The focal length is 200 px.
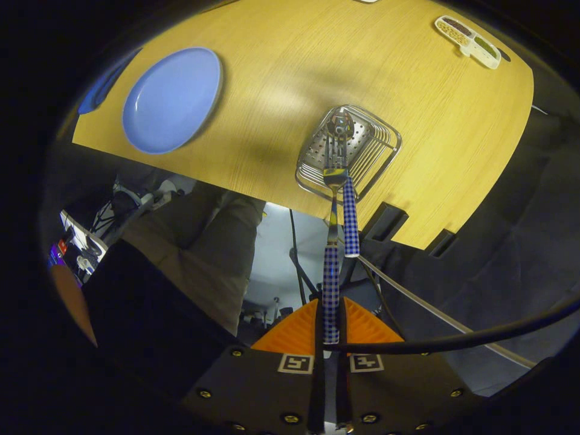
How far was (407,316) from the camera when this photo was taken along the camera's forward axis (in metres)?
0.74

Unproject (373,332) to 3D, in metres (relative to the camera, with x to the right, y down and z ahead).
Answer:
(0.040, 0.070, 0.080)

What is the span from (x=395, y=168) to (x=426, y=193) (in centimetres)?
8.8

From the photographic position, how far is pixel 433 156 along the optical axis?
241mm

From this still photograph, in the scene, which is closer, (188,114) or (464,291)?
(188,114)

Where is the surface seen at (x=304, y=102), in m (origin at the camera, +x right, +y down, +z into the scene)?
(0.009, -0.174, 0.220)

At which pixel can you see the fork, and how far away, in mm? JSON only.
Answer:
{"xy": [335, 176], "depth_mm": 175}

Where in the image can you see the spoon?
(341, 125)

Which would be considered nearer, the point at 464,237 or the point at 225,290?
the point at 225,290

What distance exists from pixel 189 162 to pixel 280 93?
181mm

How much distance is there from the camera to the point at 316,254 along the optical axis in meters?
1.37

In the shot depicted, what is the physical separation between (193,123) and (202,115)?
21 millimetres

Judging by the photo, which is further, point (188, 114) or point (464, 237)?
point (464, 237)

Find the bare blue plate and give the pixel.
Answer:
(173, 99)

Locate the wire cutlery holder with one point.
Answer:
(385, 148)

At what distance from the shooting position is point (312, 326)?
9.5cm

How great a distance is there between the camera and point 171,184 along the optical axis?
1.00m

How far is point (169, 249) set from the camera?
33.3 centimetres

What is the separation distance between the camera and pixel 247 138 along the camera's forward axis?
25.6 centimetres

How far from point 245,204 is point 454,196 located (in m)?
0.61

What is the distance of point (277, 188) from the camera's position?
0.30 meters
